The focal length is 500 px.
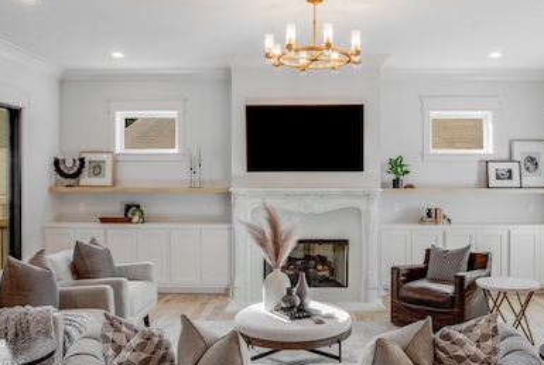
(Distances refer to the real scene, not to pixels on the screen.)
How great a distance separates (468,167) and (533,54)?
5.11ft

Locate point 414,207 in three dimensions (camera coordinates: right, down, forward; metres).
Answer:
(1.79, 0.31, 6.10)

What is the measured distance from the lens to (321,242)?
18.7 ft

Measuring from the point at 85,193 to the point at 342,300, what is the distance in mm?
3445

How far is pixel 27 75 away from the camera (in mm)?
5701

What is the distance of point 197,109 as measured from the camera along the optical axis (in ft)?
20.7

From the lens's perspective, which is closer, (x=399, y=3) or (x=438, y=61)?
(x=399, y=3)

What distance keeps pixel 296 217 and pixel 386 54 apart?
2.07 meters

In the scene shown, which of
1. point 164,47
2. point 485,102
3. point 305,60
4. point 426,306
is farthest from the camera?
point 485,102

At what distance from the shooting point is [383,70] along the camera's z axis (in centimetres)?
604

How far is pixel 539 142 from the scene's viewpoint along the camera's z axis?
19.7 ft

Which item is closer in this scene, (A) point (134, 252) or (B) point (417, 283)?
(B) point (417, 283)

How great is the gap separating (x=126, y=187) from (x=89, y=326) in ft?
10.0

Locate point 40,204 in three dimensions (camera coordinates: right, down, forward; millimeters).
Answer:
(-2704, 254, 6024)

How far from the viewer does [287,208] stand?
5583 millimetres

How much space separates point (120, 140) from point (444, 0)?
4.38 m

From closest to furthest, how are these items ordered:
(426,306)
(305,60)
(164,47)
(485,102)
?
(305,60)
(426,306)
(164,47)
(485,102)

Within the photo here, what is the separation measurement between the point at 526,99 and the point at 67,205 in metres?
5.96

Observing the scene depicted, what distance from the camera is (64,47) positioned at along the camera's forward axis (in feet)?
17.1

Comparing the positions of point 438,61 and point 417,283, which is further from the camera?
point 438,61

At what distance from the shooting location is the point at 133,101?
6377mm

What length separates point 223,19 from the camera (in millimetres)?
4189

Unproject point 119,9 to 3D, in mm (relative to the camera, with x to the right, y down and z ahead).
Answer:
(-1200, -1373, 4000)
